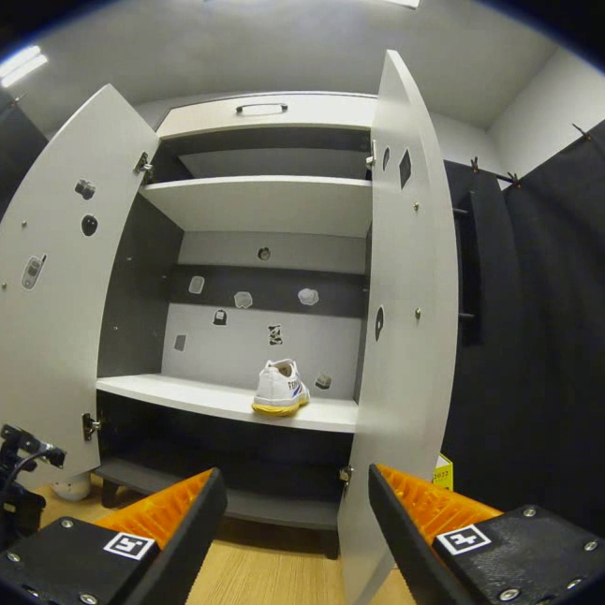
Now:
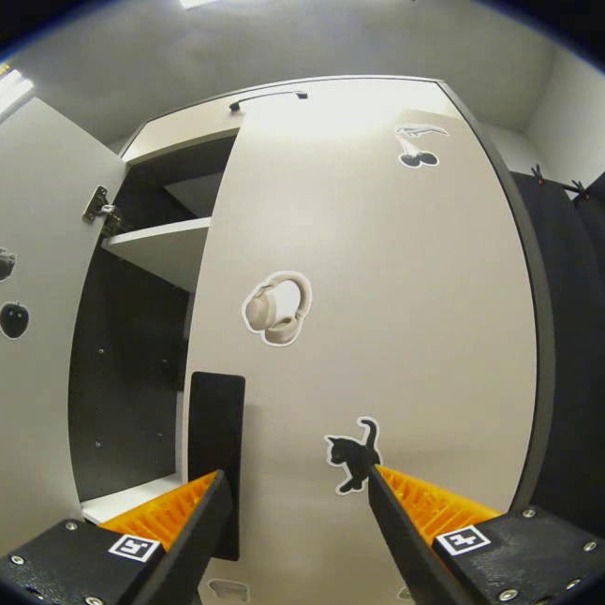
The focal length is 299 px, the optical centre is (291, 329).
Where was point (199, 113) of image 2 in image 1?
[211, 109]
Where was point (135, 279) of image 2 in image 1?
[155, 216]
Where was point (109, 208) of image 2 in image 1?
[148, 166]
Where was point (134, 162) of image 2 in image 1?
[165, 138]
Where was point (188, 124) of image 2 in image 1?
[203, 116]
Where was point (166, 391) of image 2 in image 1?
[162, 299]
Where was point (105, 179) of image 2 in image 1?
[147, 147]
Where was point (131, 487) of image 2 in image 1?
[133, 374]
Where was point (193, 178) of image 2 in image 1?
[201, 153]
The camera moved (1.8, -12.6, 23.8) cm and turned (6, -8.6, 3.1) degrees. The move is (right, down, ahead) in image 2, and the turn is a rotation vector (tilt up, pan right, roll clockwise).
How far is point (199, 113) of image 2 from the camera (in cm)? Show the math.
Match in image 1: (211, 109)
Lens distortion: too large to triangulate
Estimated depth ≈ 34.5 cm
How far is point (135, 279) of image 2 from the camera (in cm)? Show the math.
Match in image 1: (155, 216)
Lens distortion: too large to triangulate
Estimated depth ≈ 43.8 cm
